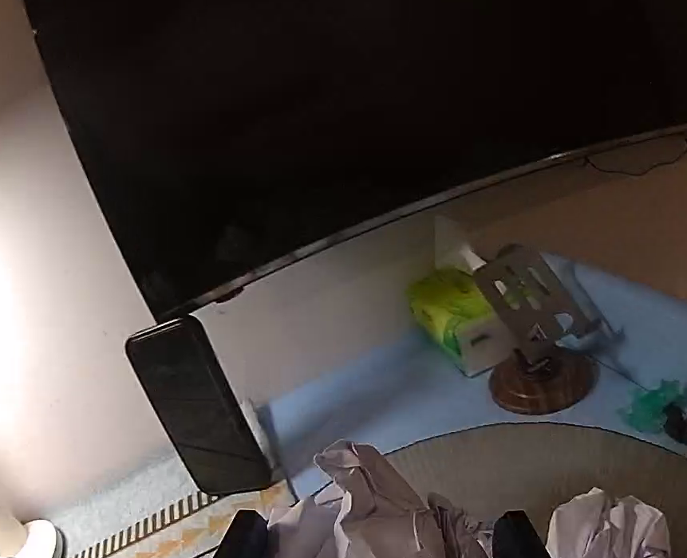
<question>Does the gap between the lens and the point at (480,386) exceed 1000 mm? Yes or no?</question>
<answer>no</answer>
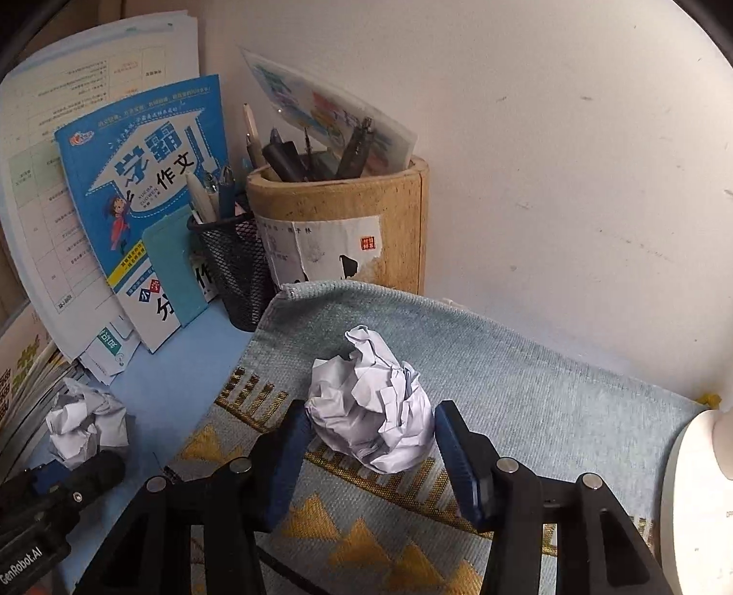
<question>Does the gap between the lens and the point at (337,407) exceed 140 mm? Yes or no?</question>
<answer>no</answer>
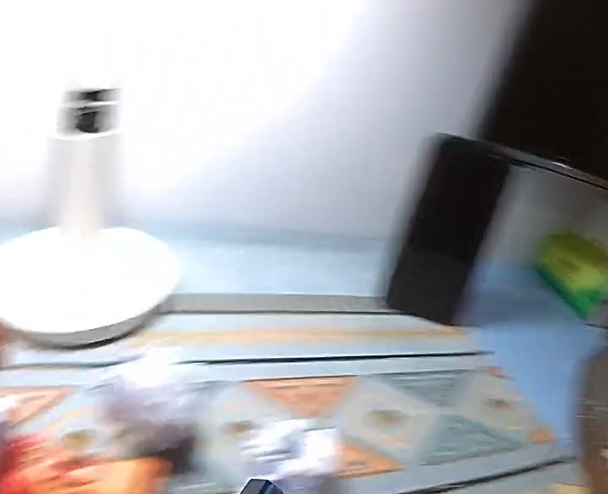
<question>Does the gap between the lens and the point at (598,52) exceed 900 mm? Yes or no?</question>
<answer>no</answer>
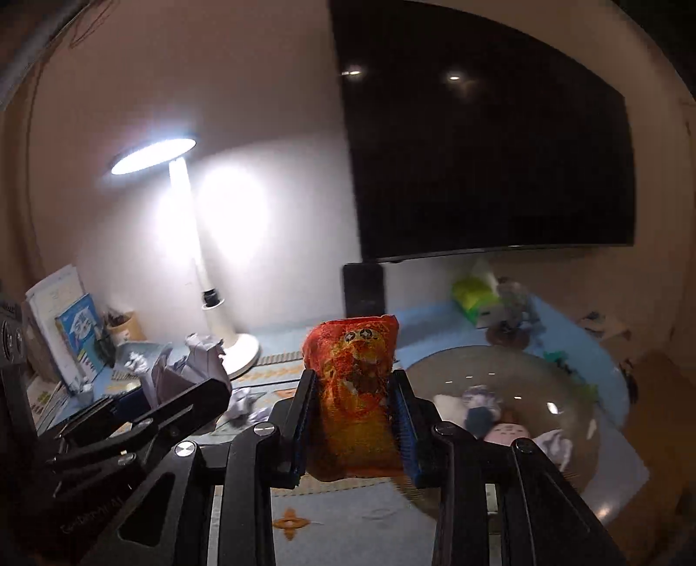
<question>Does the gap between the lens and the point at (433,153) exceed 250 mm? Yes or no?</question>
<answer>yes</answer>
